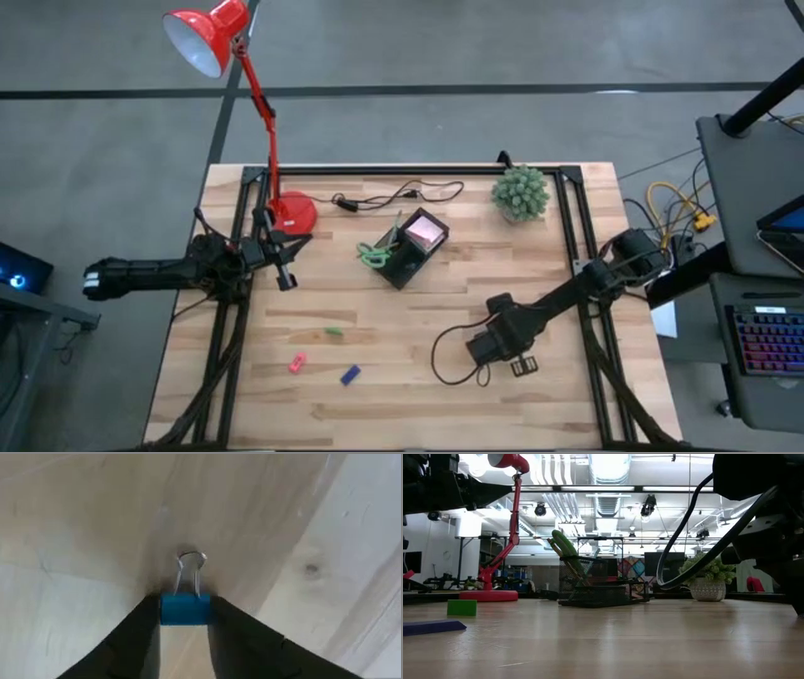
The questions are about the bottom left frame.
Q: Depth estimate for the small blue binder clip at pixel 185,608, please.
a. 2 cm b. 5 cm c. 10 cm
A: c
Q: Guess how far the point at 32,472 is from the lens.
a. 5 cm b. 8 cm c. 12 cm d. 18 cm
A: b
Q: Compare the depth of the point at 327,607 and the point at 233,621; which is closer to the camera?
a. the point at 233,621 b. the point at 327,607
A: a
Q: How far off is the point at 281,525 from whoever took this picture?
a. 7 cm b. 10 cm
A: b
